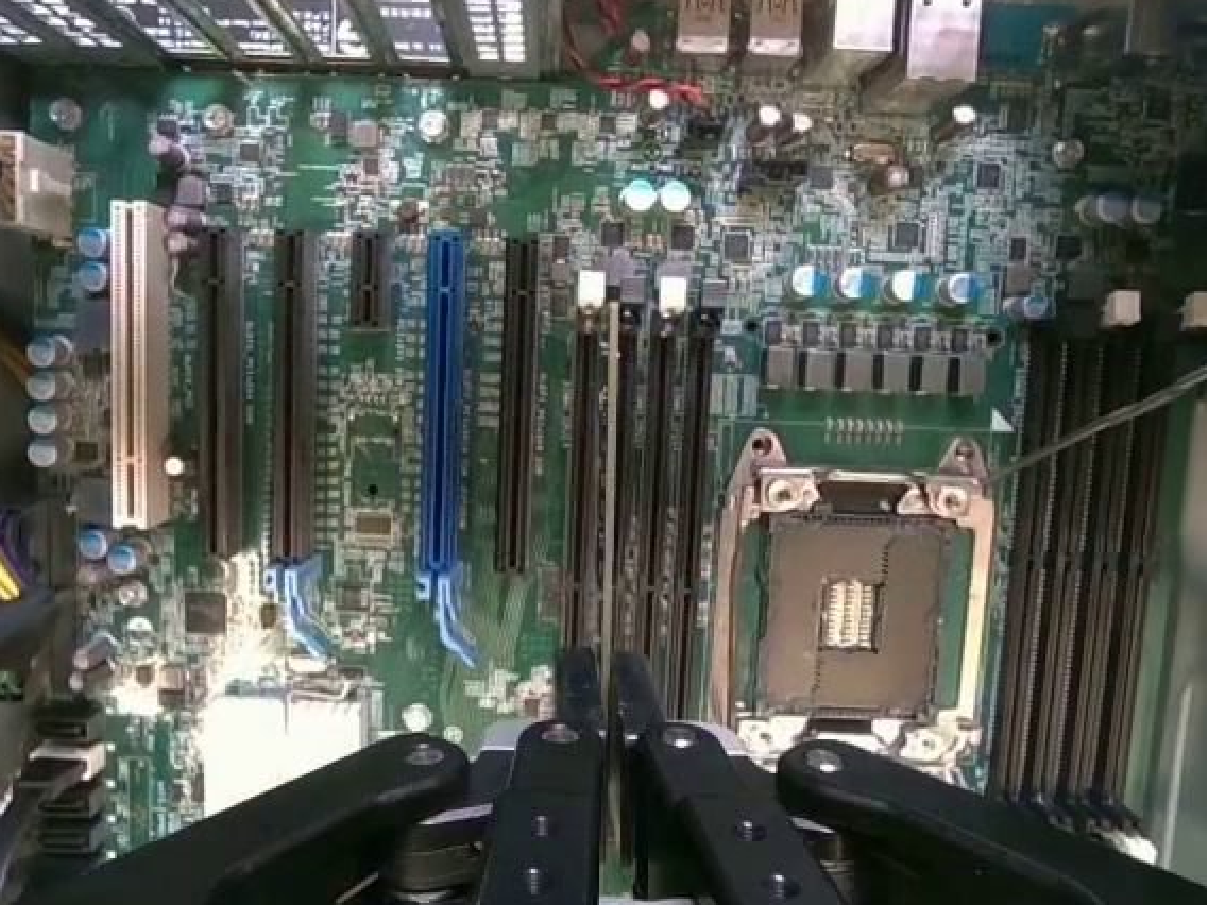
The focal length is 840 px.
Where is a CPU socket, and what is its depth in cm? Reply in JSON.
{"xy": [868, 595], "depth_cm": 23.3}
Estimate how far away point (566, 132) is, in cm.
22.2
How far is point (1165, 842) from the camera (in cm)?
23.4
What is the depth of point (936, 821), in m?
0.09
